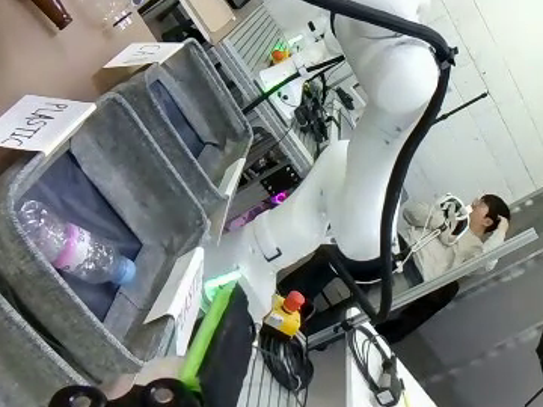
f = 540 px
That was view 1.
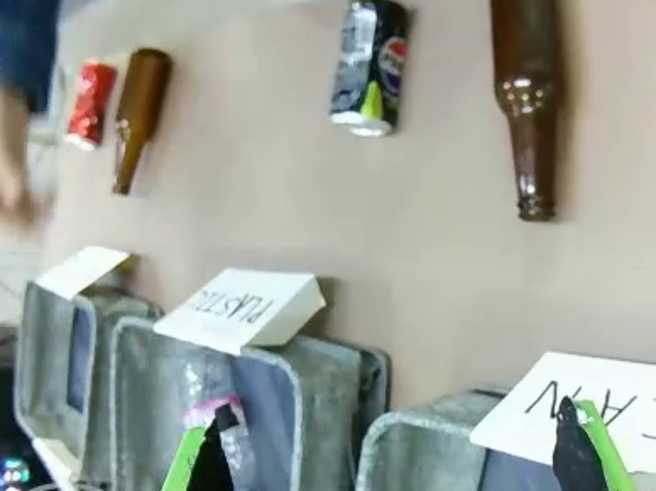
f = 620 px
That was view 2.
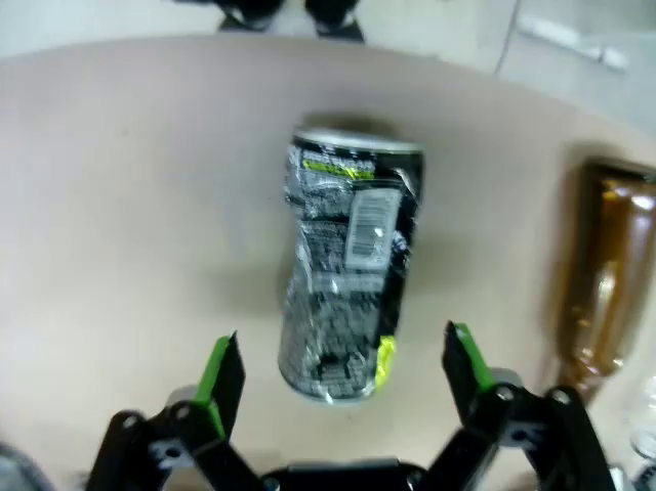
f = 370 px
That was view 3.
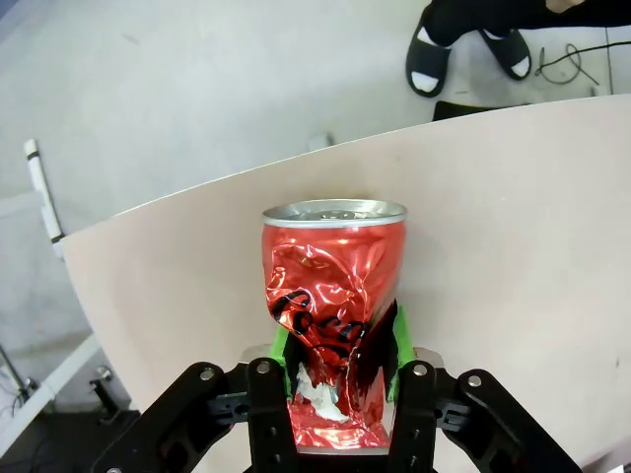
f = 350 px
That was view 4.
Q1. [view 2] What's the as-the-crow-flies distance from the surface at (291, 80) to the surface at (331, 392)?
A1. Approximately 34.0 centimeters.

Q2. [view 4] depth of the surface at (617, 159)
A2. 14.1 centimeters.

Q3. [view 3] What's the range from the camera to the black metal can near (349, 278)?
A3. I'd estimate 12.9 centimeters.

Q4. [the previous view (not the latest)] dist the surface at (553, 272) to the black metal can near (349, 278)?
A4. Straight line: 11.4 centimeters.

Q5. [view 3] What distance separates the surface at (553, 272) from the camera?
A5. 16.4 centimeters or so.

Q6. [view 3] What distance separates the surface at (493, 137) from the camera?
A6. 14.7 centimeters from the camera.

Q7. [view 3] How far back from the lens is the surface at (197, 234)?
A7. Around 17.2 centimeters.

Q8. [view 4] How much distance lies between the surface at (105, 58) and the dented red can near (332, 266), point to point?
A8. About 111.3 centimeters apart.

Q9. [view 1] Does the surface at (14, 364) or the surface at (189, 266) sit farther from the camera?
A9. That would be the surface at (189, 266).

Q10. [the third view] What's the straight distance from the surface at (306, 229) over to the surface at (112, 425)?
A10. Close to 8.7 centimeters.

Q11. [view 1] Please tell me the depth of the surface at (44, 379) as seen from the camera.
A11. Around 39.2 centimeters.

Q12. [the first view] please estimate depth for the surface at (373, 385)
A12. 110.6 centimeters.

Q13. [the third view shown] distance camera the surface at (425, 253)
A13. Depth: 16.8 centimeters.

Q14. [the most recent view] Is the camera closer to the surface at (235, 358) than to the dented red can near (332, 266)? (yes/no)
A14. no

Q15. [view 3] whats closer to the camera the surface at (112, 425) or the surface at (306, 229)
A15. Should be the surface at (112, 425).

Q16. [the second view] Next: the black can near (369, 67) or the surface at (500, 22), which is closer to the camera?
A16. The surface at (500, 22) sits closer.

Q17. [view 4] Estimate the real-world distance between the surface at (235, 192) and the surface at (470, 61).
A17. The distance is about 98.8 centimeters.

